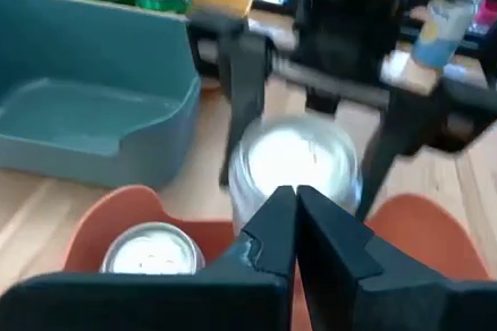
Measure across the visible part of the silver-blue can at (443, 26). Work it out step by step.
Physical size ≈ 6.1 cm
Edges: (427, 20), (463, 35)
Size in the image = √((463 − 427)² + (35 − 20)²) = 39 px
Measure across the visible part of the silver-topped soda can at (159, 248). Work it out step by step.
Physical size ≈ 5.4 cm
Edges: (109, 248), (198, 248)
Size in the image = 198 − 109 = 89 px
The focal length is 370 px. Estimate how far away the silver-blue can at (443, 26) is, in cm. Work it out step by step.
Distance from the camera = focal length × physical size / size in the image = 370 × 6.1 / 39 = 57.9 cm
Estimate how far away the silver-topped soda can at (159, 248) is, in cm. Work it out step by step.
Distance from the camera = focal length × physical size / size in the image = 370 × 5.4 / 89 = 22.4 cm
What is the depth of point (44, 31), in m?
0.45
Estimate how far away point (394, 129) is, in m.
0.18
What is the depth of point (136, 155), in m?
0.33
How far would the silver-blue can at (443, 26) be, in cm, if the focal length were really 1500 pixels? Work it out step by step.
Distance from the camera = focal length × physical size / size in the image = 1500 × 6.1 / 39 = 234.6 cm
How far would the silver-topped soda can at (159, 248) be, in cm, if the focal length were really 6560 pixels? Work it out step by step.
Distance from the camera = focal length × physical size / size in the image = 6560 × 5.4 / 89 = 398.0 cm
